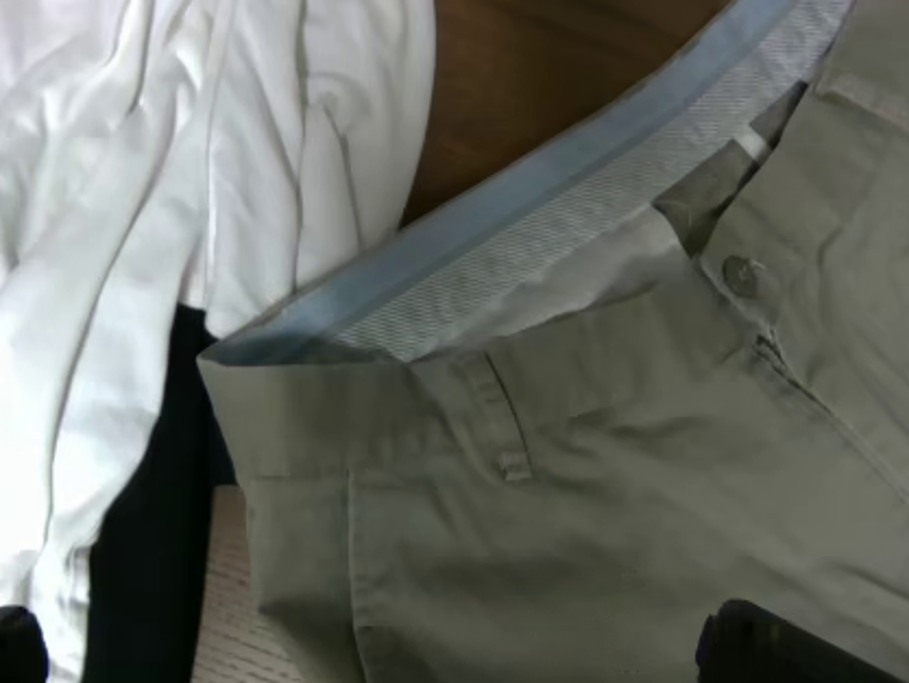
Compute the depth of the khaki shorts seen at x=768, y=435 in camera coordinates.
about 269 mm
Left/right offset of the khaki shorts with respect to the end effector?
151 mm right
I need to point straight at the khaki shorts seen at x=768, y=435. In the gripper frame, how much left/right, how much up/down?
151 mm right, 61 mm down
